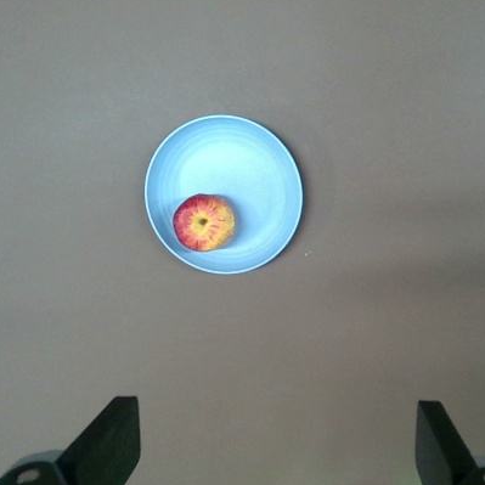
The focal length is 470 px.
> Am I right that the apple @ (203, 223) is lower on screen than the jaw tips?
No.
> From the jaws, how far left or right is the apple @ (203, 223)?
It's 5 in to the left.
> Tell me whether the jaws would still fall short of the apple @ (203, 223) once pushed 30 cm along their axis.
Yes
